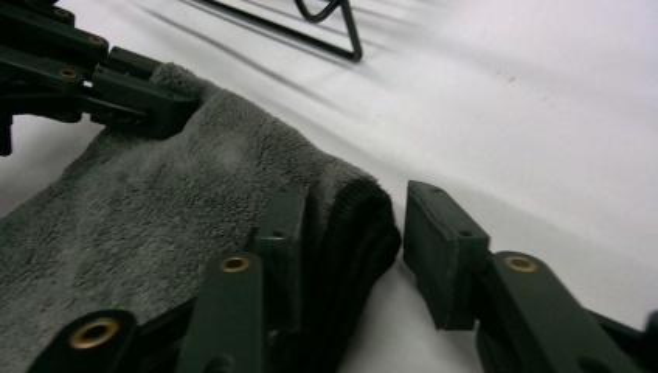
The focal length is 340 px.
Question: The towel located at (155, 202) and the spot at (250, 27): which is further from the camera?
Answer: the spot at (250, 27)

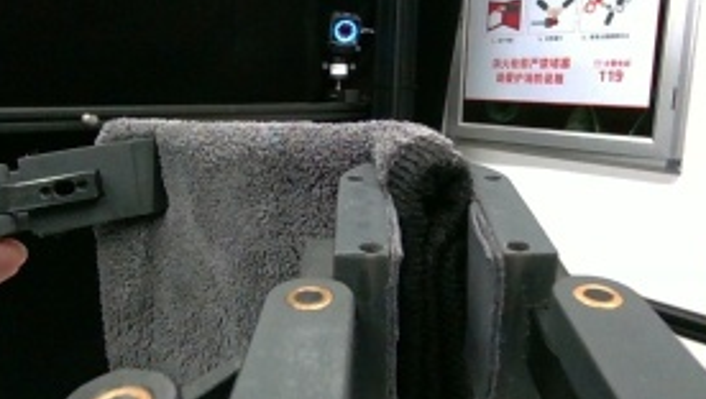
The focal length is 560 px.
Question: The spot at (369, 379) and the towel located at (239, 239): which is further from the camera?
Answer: the towel located at (239, 239)

